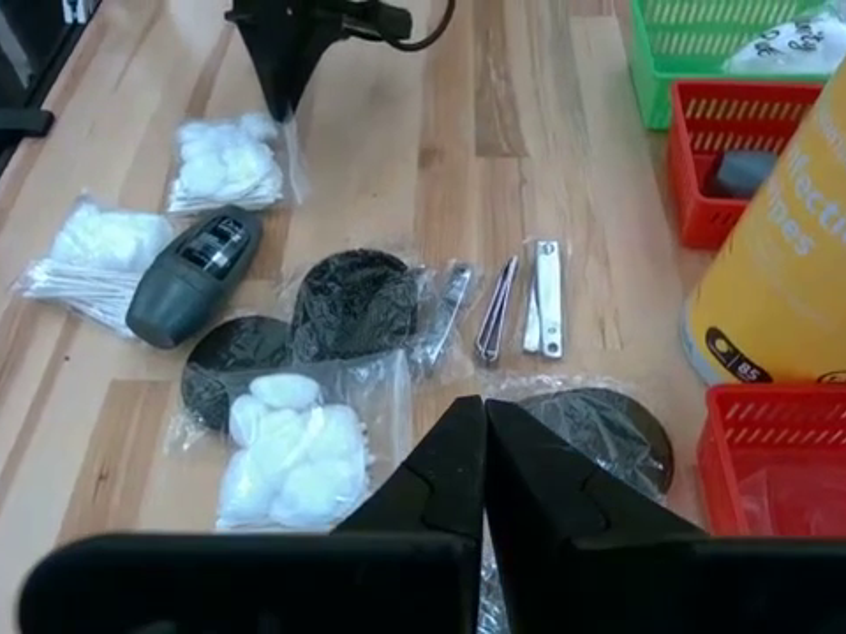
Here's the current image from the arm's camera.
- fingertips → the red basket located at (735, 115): 38.9 centimetres
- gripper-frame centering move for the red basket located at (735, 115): 20.2 centimetres right, 5.1 centimetres up
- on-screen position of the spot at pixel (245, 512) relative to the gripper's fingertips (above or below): below
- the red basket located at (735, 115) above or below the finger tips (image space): above
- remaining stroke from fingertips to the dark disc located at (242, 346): 22.0 centimetres
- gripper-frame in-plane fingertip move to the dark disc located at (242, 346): 12.4 centimetres left, 7.9 centimetres down
